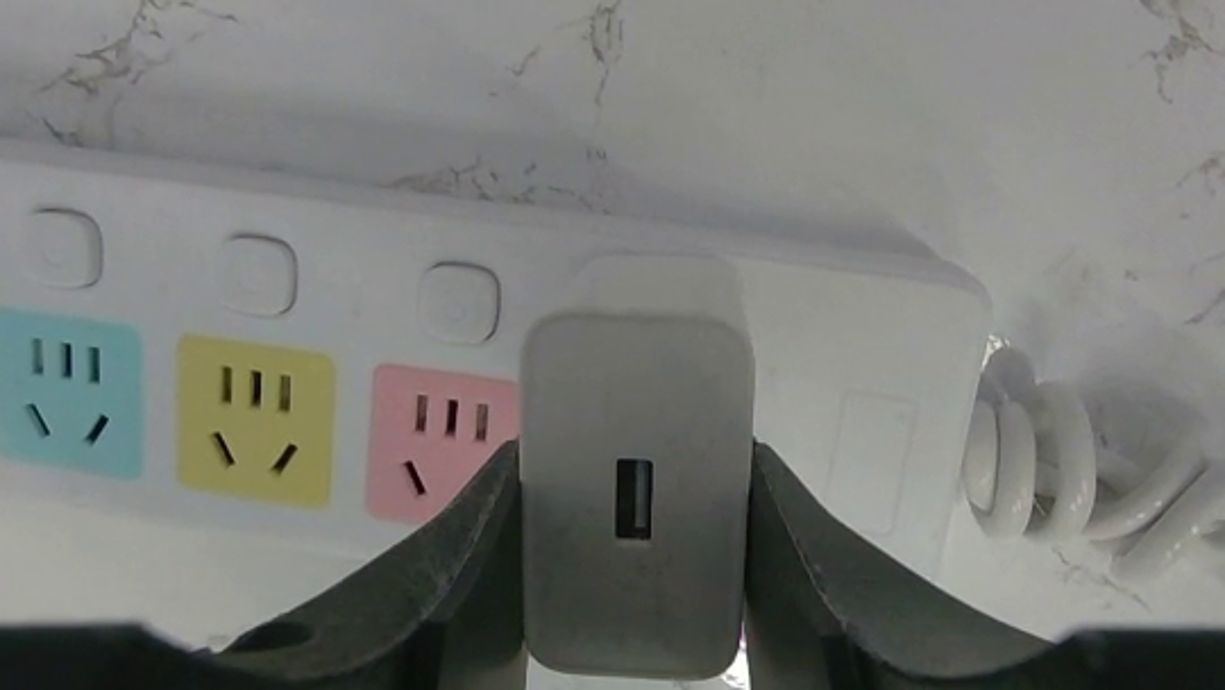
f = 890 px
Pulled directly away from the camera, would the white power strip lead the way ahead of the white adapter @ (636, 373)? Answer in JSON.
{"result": "yes"}
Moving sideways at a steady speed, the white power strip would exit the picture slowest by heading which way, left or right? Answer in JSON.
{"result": "left"}
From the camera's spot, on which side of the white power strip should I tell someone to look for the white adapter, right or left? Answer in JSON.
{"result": "left"}
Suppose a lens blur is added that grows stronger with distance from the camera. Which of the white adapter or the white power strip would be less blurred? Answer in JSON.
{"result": "the white adapter"}
